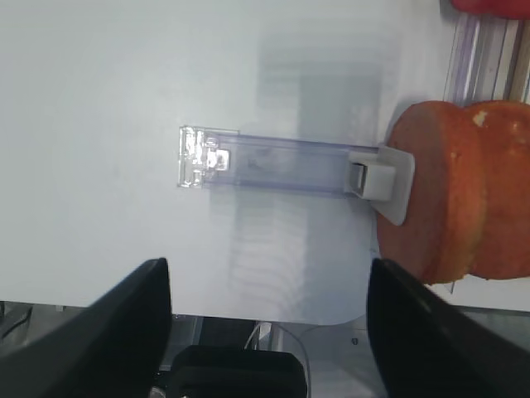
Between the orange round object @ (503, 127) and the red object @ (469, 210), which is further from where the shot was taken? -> orange round object
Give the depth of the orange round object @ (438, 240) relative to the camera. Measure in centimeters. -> 17.6
